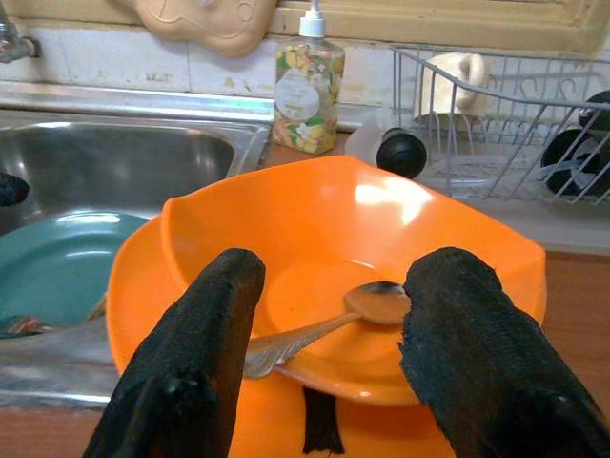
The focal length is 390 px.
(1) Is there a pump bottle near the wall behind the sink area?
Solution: Yes, there is.
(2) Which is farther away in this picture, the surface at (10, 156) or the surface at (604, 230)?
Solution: surface at (10, 156)
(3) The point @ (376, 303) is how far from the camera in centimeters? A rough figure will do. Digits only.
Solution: 23
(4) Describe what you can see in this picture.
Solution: Your dark gripper fingers are in front of orange dishes with a metal spoon, beside a sink holding a teal dish, with a pump bottle and a wire dish rack behind.
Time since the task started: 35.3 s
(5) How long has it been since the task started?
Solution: It has been 35.3 seconds since the task started.
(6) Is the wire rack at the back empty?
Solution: No, there are items in the rack, including a light-coloured mug.
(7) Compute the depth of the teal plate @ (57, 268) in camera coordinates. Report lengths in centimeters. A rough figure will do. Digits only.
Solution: 41
